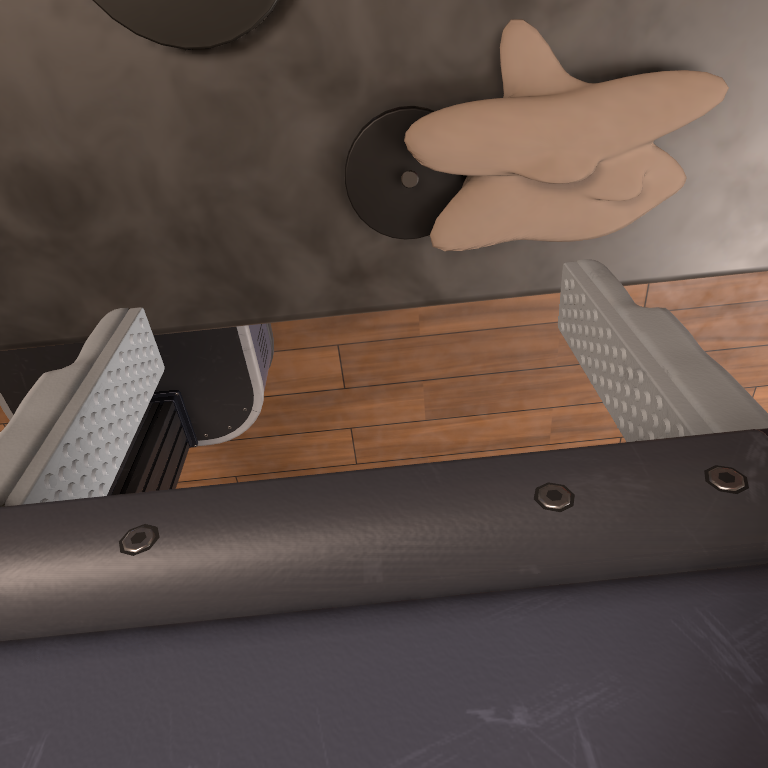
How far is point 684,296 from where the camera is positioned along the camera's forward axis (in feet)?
4.285

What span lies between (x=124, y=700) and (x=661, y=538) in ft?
0.186

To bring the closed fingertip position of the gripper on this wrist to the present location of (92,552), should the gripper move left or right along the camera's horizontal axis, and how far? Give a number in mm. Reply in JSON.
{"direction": "left", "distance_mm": 27}

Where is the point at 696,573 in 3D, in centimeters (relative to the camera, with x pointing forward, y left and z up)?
(6.2, -3.3, -2.0)

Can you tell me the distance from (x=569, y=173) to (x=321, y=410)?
108.9 centimetres

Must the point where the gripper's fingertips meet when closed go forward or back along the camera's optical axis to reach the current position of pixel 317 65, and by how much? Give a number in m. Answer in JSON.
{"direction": "forward", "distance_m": 0.216}

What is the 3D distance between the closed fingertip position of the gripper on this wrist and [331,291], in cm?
31.3

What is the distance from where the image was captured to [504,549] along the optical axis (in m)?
0.066

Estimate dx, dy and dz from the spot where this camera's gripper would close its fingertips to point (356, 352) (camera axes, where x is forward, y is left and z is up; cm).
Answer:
(118.3, 5.5, 5.3)

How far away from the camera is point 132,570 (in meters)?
0.068

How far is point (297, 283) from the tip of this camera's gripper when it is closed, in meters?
0.313

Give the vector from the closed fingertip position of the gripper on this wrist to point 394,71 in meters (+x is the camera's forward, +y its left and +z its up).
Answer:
(0.220, -0.014, 0.183)

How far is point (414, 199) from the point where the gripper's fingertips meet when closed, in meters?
0.284

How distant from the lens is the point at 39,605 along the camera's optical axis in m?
0.065

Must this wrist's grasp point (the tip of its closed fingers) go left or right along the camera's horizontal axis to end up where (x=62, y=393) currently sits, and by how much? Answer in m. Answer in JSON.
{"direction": "left", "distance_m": 0.059}

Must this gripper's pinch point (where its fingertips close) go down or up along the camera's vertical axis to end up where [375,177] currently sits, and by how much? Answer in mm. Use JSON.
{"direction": "up", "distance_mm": 125}

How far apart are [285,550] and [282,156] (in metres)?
0.388

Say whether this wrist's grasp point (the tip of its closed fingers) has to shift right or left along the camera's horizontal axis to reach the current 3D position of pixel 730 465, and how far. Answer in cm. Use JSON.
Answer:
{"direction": "right", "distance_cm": 5.0}

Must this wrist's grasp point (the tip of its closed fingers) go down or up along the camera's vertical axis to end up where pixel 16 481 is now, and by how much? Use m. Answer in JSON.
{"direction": "down", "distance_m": 0.035}

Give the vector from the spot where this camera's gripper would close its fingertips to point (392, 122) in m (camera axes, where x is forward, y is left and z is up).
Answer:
(0.229, -0.013, 0.154)
